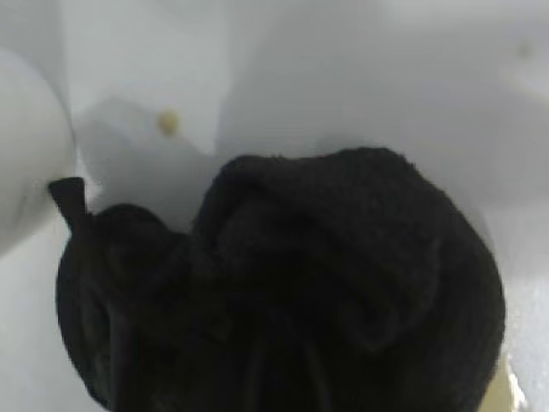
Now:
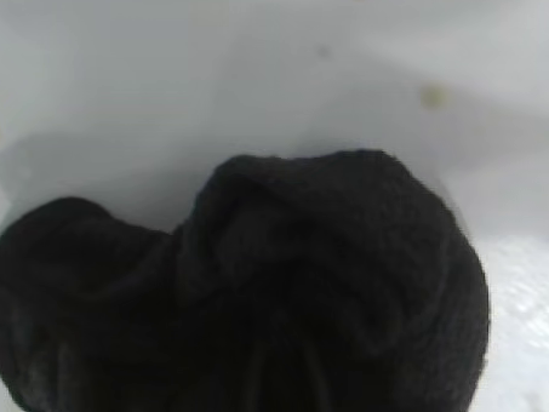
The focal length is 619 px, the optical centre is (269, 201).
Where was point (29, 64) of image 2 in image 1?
[217, 54]
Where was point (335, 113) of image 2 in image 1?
[526, 114]
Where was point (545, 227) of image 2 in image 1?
out of view
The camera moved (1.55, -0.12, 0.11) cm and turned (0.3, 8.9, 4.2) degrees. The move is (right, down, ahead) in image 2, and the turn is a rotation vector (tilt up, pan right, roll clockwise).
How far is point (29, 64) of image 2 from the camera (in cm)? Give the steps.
In image 1: (217, 54)
Lens distortion: small
Without the rotation = (217, 54) rotated by (-0.3, -8.9, -4.2) degrees = (107, 61)
Shift in x = 107 - 29 = 78 px
Pixels from centre = 107 - 269 = -162 px
Depth = (focal length * move right - pixels from centre * move ahead) / shift = (619 * 1.55 - (-162) * 0.11) / 78 = (959.45 - (-17.82)) / 78 = 977.27 / 78 = 12.5 cm
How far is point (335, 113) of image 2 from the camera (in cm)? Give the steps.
In image 1: (526, 114)
Lens distortion: small
Without the rotation = (526, 114) rotated by (-0.3, -8.9, -4.2) degrees = (413, 107)
Shift in x = 413 - 335 = 78 px
Pixels from centre = 413 - 269 = 144 px
Depth = (focal length * move right - pixels from centre * move ahead) / shift = (619 * 1.55 - 144 * 0.11) / 78 = (959.45 - 15.84) / 78 = 943.61 / 78 = 12.1 cm
